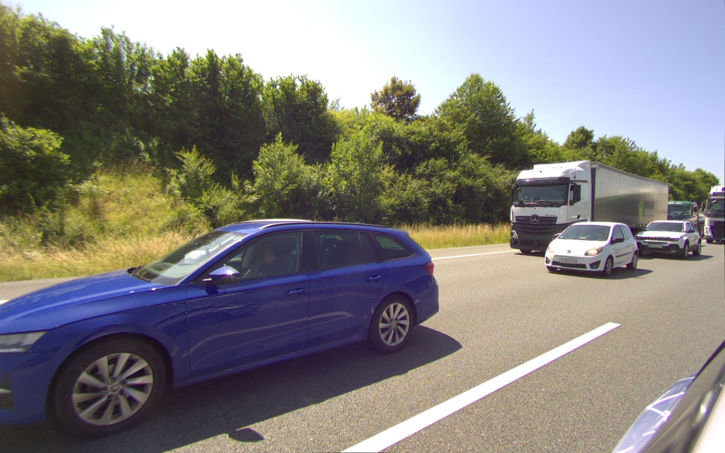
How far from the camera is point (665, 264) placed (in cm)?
1263

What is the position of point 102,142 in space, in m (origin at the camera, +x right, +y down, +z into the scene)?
(-13.20, -3.98, 19.39)

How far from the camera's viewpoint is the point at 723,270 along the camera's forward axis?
37.7ft

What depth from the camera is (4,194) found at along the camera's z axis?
13.1 m

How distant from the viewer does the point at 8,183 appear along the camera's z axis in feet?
45.0

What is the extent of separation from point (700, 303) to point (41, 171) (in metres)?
20.0

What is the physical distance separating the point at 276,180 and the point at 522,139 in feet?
85.4

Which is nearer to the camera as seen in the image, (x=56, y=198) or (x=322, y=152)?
(x=56, y=198)

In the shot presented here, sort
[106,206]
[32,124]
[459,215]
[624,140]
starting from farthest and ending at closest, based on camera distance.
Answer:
[624,140] → [459,215] → [32,124] → [106,206]

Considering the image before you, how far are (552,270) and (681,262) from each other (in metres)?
6.45

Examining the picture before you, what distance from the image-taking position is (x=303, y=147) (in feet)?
93.8

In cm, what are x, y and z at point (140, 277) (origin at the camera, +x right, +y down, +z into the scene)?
(-203, 50, 351)

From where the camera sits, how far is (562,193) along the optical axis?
1692 cm

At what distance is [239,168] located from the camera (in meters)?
22.8

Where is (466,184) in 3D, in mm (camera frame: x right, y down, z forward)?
(7938, -2638, 27292)

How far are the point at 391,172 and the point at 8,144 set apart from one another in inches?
734

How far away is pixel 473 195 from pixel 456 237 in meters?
8.31

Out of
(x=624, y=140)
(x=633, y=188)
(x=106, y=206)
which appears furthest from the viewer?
(x=624, y=140)

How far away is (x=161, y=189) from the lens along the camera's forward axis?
18.5m

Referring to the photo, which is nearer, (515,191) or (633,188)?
(515,191)

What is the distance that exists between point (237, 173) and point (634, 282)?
19.4 meters

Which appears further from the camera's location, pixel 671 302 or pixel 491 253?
pixel 491 253

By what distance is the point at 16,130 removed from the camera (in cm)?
1436
